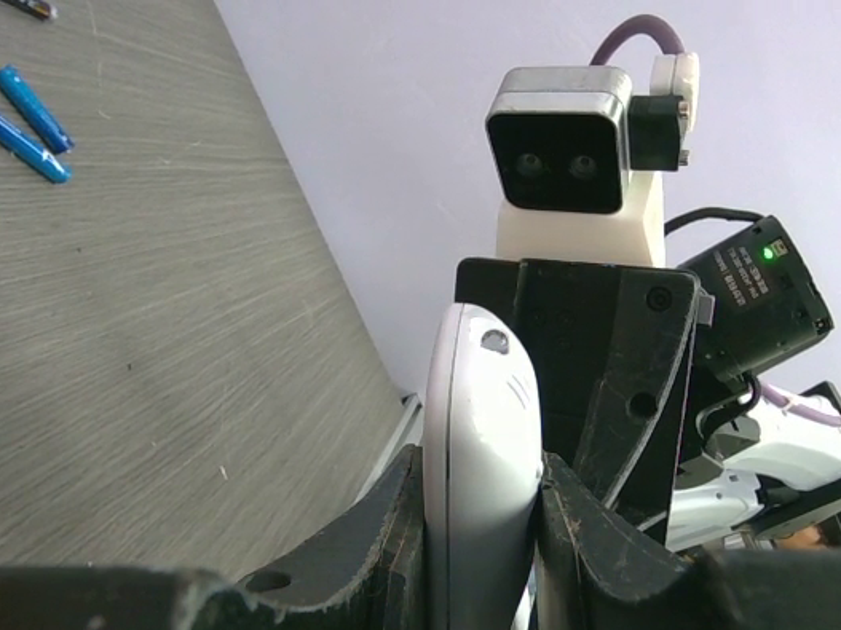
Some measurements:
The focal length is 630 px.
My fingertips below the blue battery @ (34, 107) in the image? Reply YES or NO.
YES.

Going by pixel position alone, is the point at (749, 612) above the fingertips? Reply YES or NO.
NO.

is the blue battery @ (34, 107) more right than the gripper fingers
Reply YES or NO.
NO

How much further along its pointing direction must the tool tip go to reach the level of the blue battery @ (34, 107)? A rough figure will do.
The fingertips would draw even with the blue battery @ (34, 107) after a forward move of 232 millimetres.

